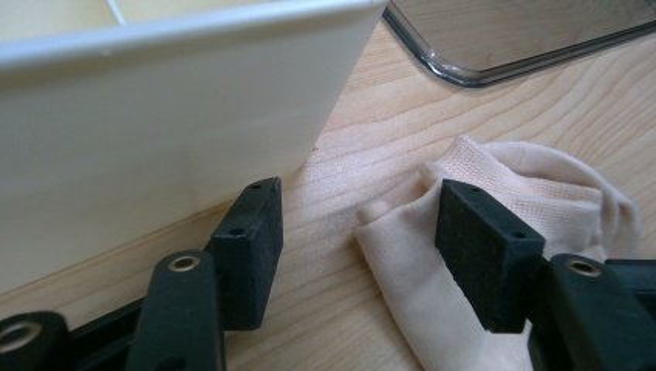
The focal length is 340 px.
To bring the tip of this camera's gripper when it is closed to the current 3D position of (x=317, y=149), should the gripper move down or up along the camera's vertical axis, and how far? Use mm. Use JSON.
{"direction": "up", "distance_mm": 23}

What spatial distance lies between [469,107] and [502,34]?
0.080 m

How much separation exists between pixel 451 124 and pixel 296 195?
0.293 ft

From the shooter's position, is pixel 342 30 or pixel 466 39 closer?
pixel 342 30

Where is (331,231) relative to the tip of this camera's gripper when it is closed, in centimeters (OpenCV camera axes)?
(-0.8, 0.9, 1.0)

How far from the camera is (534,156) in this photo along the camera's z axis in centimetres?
11.7

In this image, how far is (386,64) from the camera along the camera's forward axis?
0.569ft

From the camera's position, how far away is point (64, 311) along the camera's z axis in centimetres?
9.2

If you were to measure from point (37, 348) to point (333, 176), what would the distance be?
0.328ft

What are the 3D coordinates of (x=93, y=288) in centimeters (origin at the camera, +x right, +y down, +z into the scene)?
(-6.7, 2.9, 9.6)

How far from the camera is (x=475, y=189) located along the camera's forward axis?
0.289 ft

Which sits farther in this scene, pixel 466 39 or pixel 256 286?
pixel 466 39

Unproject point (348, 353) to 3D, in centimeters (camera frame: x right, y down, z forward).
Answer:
(0.6, 5.3, 10.6)

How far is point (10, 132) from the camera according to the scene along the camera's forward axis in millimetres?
45

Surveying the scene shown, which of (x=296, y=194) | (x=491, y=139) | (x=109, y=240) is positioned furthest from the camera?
(x=491, y=139)

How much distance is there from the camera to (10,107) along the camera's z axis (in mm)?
42

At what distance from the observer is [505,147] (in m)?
0.121

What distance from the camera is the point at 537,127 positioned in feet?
0.598

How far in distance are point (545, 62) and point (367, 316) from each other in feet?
0.657

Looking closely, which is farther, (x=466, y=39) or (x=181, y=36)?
(x=466, y=39)

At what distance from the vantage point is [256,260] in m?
0.069

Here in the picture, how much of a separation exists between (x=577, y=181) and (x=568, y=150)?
0.083 m

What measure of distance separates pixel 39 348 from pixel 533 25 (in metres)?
0.293

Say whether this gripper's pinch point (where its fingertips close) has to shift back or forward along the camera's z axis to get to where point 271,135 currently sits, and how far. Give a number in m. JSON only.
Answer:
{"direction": "back", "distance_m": 0.025}

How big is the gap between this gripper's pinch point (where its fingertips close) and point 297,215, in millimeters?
23

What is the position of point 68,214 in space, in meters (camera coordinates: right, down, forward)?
(-0.055, 0.006, 0.070)

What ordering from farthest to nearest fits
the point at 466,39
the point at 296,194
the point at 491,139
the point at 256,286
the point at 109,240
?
the point at 466,39 > the point at 491,139 > the point at 296,194 > the point at 109,240 > the point at 256,286
